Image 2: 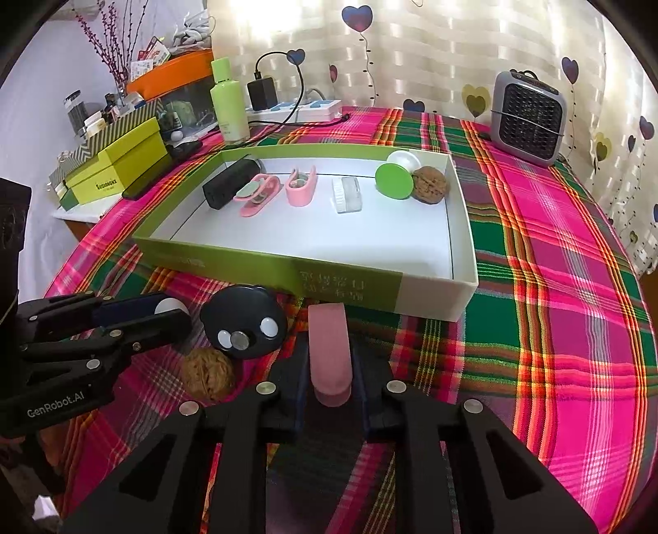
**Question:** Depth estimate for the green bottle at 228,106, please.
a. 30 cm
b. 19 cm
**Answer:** a. 30 cm

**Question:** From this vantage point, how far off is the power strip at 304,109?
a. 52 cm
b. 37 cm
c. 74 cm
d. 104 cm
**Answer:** b. 37 cm

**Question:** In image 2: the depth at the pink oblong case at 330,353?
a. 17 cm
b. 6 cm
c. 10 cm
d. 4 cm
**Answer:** c. 10 cm

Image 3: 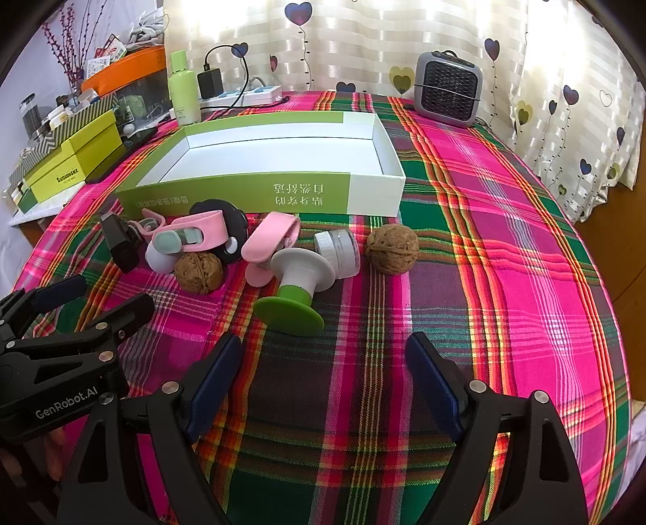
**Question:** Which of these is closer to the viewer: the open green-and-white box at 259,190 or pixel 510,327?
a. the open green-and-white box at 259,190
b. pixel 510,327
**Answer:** b. pixel 510,327

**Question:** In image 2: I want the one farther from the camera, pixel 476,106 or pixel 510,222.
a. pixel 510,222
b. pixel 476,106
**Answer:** b. pixel 476,106

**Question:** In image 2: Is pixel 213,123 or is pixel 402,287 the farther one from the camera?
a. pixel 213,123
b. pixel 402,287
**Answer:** a. pixel 213,123

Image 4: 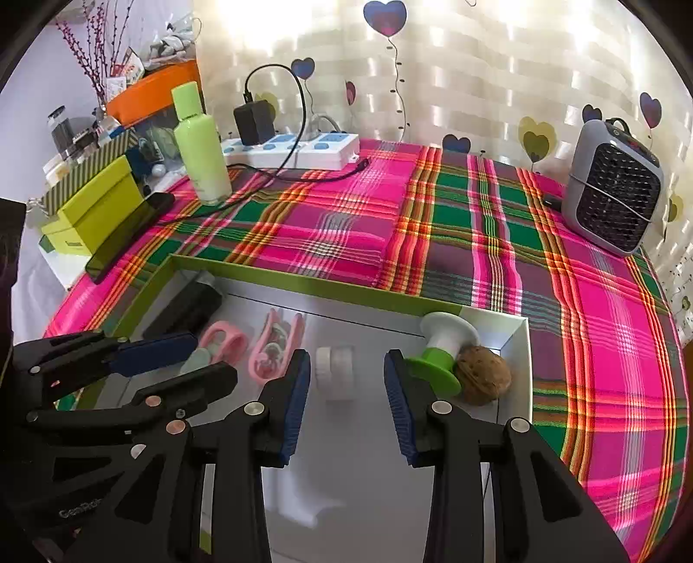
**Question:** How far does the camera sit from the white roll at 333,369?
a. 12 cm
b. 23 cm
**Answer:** a. 12 cm

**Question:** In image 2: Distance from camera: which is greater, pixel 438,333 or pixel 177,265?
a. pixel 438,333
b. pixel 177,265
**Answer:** b. pixel 177,265

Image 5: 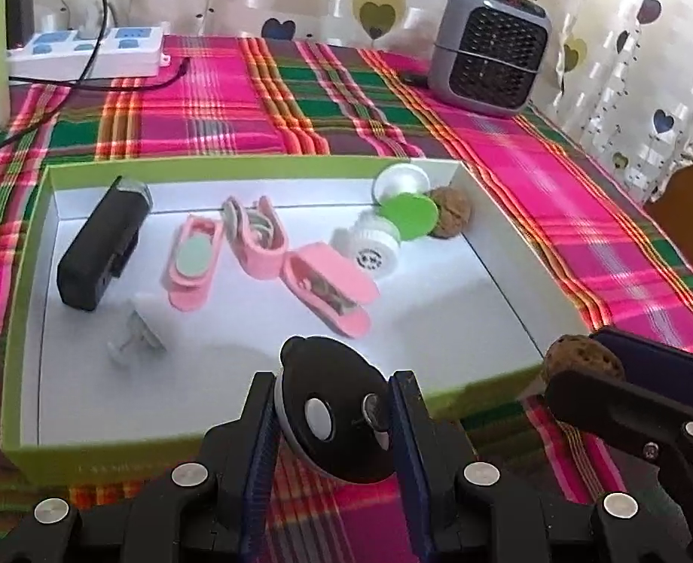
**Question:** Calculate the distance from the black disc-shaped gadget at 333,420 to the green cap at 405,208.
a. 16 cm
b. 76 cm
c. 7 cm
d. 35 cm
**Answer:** a. 16 cm

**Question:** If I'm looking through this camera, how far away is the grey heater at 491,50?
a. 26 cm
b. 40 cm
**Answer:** b. 40 cm

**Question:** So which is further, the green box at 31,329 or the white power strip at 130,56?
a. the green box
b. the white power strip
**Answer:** b. the white power strip

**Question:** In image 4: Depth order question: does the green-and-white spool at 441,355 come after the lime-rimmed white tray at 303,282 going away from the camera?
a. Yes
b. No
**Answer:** b. No

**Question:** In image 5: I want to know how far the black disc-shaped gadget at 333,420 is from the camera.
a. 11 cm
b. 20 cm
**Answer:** a. 11 cm

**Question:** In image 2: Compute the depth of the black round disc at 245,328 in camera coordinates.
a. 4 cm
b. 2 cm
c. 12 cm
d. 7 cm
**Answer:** c. 12 cm

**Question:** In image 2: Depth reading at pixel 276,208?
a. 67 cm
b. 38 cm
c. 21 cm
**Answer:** c. 21 cm

